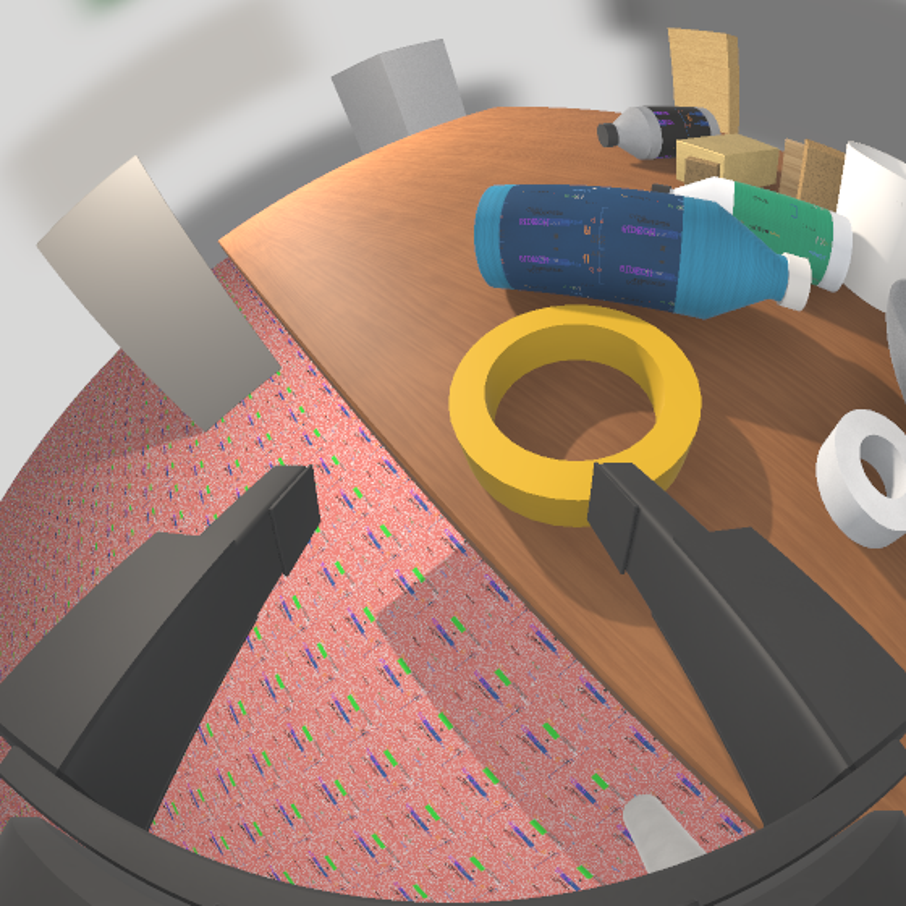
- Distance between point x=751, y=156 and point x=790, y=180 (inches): 2.0in
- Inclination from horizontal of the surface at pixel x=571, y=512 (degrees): 90 degrees
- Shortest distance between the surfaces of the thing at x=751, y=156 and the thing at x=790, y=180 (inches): 0.7in
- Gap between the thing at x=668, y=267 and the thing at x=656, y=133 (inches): 9.3in
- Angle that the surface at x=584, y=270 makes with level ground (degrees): 90 degrees
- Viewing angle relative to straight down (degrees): 37 degrees
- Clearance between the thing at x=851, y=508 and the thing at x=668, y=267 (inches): 2.4in
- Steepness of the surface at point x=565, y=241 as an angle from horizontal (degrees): 63 degrees
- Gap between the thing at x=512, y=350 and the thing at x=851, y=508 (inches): 2.6in
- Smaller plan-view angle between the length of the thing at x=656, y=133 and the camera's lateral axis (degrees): 8 degrees
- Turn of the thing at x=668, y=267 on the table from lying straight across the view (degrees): 26 degrees
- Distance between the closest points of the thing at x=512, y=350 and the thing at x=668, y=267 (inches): 0.7in
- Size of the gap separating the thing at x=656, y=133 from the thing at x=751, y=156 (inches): 0.6in
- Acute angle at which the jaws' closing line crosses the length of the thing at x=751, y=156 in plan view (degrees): 26 degrees
